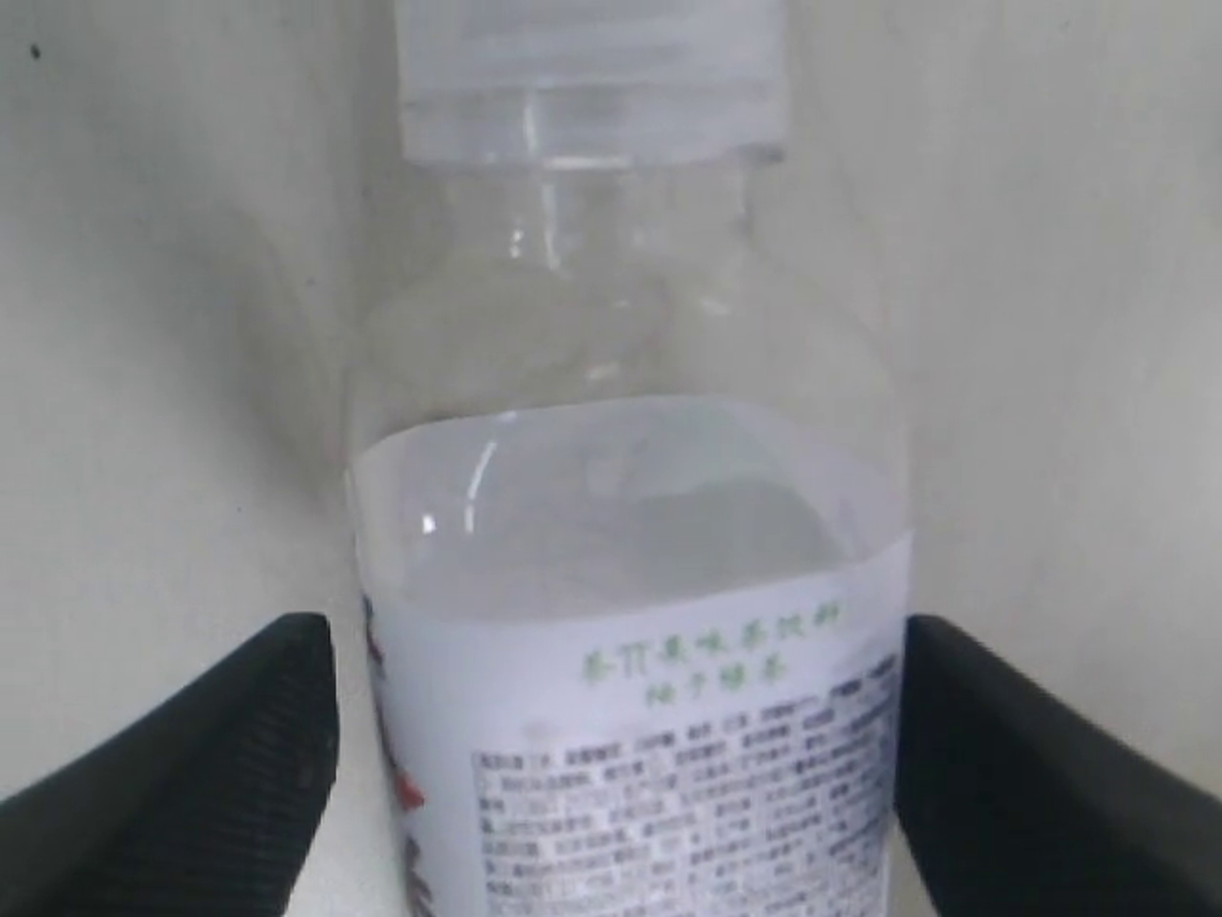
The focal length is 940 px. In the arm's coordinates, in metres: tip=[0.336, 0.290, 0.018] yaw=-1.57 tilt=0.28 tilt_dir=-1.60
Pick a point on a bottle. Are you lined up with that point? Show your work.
Bottle: at (676, 568)
Going straight down, the gripper lands at: (619, 685)
Offset right in the picture ≈ -0.002 m
Offset up in the picture ≈ 0.029 m
Picture right, in the arm's axes = (cos(yaw), sin(yaw)) = (cos(-1.57), sin(-1.57)) = (0.001, -1.000)
Picture up, in the arm's axes = (-sin(yaw), cos(yaw)) = (1.000, 0.001)
Move = offset right × picture right + offset up × picture up = -0.002 × (0.001, -1.000) + 0.029 × (1.000, 0.001) = (0.029, 0.002) m
Goal = tip + move = (0.336, 0.290) + (0.029, 0.002) = (0.365, 0.292) m
Length of the move = √(0.029² + 0.002²) = 0.029 m
Lined up (within 0.02 m)? 0.029 ≥ 0.02, so no
